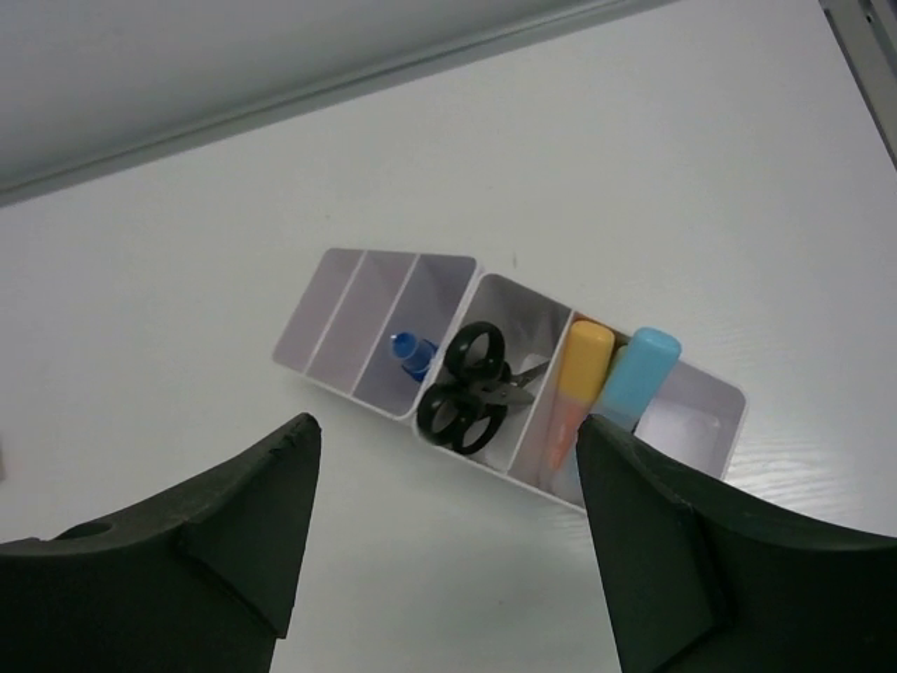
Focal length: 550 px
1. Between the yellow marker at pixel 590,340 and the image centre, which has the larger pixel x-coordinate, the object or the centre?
The object
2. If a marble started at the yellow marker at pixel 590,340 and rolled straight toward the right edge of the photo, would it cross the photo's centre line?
No
